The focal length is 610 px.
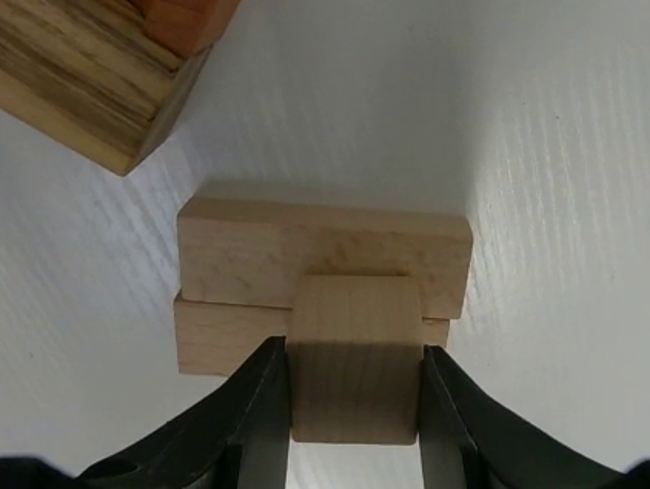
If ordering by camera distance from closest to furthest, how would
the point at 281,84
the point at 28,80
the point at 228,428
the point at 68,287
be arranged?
the point at 228,428
the point at 28,80
the point at 281,84
the point at 68,287

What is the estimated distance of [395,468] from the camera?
0.20 m

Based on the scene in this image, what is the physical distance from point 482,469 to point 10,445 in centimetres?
18.9

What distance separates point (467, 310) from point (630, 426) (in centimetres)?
7.2

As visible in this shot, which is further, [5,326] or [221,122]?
[5,326]

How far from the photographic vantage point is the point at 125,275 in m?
0.18

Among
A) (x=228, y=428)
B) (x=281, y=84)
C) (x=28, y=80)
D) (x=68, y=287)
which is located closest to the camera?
(x=228, y=428)

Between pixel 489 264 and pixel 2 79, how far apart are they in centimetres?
12.4

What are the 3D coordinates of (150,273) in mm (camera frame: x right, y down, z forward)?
(-50, 8, 175)

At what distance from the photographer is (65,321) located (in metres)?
0.18

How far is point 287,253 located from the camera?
0.511 feet

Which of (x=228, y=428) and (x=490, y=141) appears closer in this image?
(x=228, y=428)

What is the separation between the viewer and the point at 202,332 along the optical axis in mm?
167

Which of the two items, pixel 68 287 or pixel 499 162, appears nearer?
pixel 499 162

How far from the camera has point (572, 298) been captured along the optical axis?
170 millimetres

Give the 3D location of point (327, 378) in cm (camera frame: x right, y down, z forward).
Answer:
(0.1, 2.9, 13.1)

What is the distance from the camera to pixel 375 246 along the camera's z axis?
0.15m

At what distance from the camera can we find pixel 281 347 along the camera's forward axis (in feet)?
0.45

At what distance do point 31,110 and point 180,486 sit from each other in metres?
0.10

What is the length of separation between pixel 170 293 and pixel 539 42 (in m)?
0.12

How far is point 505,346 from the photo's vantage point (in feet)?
0.58

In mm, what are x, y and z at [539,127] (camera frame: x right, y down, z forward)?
(54, -29, 151)

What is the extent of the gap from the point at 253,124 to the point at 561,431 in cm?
13.6
